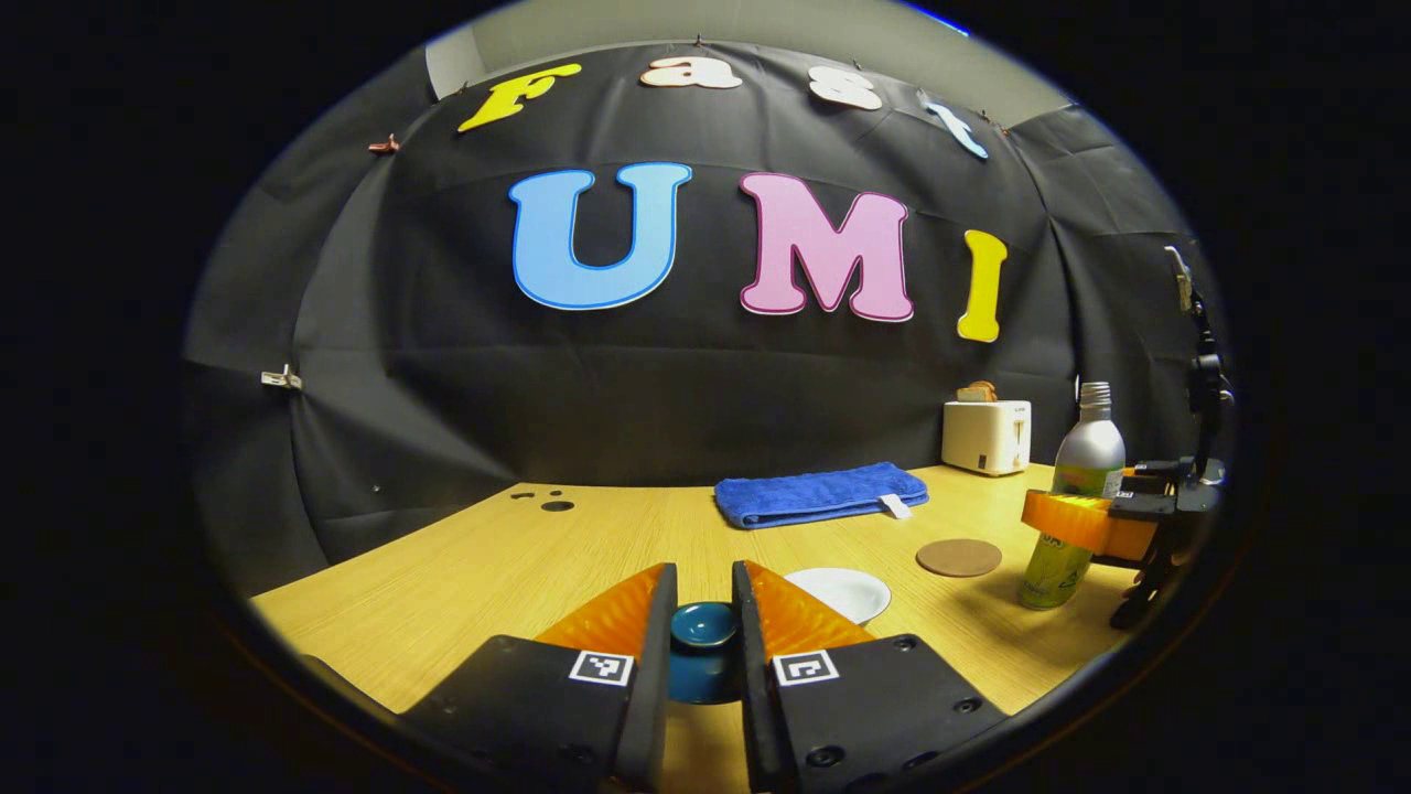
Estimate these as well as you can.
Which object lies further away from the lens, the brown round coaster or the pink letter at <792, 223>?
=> The pink letter
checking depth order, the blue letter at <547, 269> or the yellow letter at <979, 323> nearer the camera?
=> The blue letter
